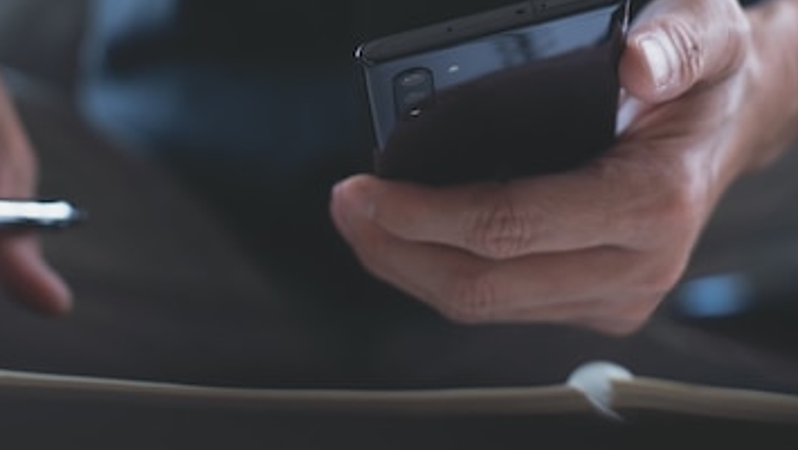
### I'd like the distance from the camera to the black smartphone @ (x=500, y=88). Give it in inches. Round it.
About 26 in

